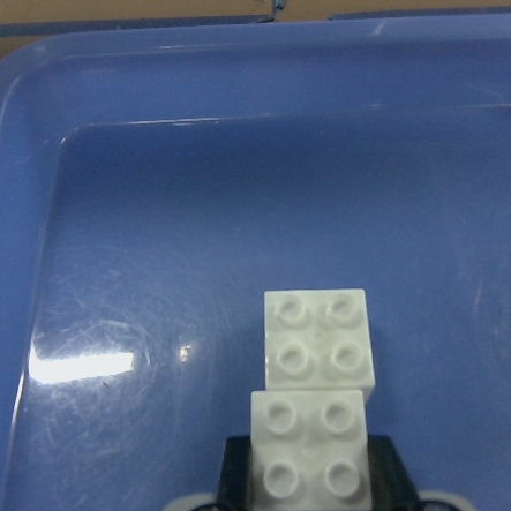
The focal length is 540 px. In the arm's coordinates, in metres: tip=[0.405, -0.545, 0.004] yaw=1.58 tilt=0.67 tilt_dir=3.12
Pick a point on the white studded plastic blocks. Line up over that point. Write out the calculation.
White studded plastic blocks: at (314, 397)
Spot straight below the gripper: (308, 469)
Error right in the picture ~ 0.001 m
Error up in the picture ~ 0.016 m
Picture right, in the arm's axes = (cos(yaw), sin(yaw)) = (cos(1.58), sin(1.58)) = (-0.009, 1.000)
Picture up, in the arm's axes = (-sin(yaw), cos(yaw)) = (-1.000, -0.009)
Move = error right * picture right + error up * picture up = 0.001 * (-0.009, 1.000) + 0.016 * (-1.000, -0.009) = (-0.016, 0.001) m
Goal = tip + move = (0.405, -0.545) + (-0.016, 0.001) = (0.389, -0.544) m
Distance to move = sqrt((-0.016)**2 + 0.001**2) = 0.016 m
Lined up before the move (within 0.02 m)? 0.016 < 0.02, so yes
